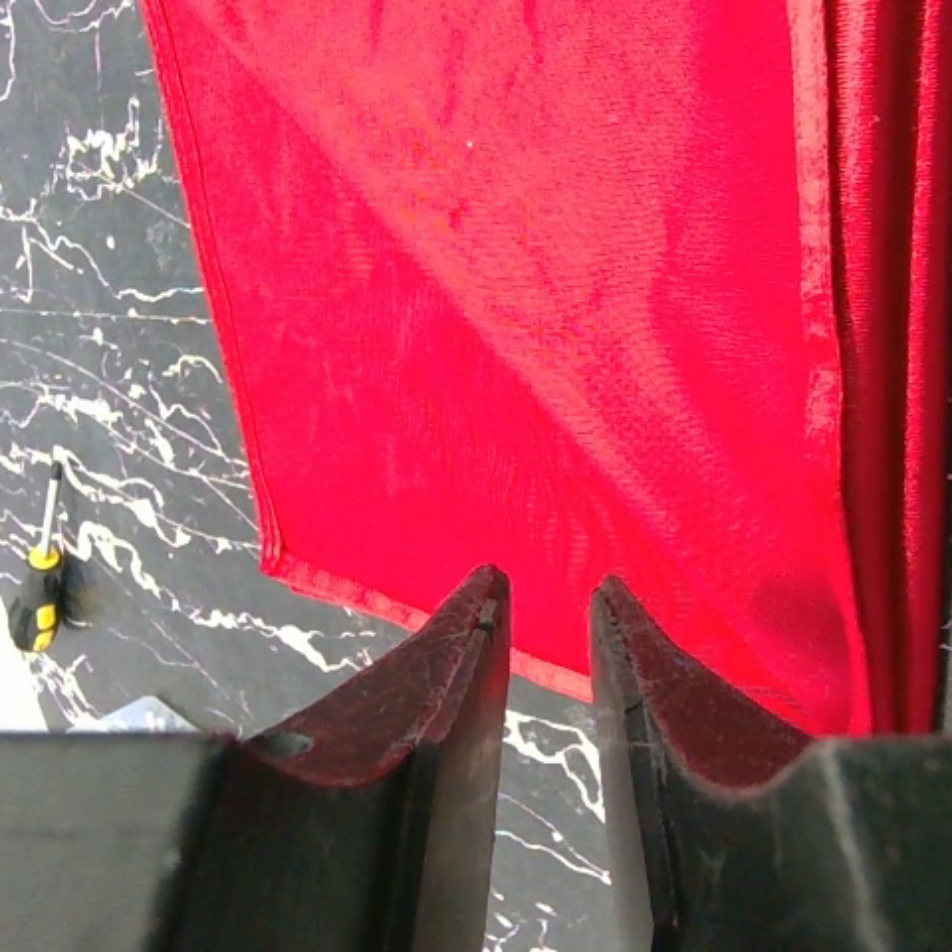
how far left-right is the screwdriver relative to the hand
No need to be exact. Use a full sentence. The lateral offset of the screwdriver from the gripper fingertips is 29 cm to the left.
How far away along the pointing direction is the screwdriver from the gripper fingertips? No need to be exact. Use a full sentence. To be level with the screwdriver, the gripper must still advance 17 cm.
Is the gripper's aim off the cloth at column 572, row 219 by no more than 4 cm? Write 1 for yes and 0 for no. 1
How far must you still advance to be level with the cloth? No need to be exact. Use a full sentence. Along the gripper's pointing direction, the cloth lies ahead of the fingertips by 8 cm.
